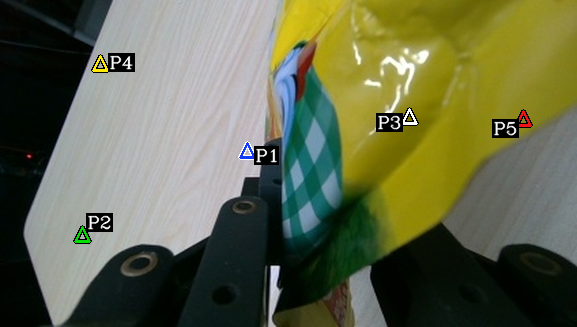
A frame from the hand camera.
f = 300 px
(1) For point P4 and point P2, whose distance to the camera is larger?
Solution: Point P4.
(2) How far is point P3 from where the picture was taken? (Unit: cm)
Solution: Around 4.2 cm.
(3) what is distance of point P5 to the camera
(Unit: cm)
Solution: Around 3.6 cm.
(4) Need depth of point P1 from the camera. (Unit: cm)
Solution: Around 21.6 cm.
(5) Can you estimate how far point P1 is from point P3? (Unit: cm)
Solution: Around 18.0 cm.
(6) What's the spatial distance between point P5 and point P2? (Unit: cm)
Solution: Around 41.6 cm.
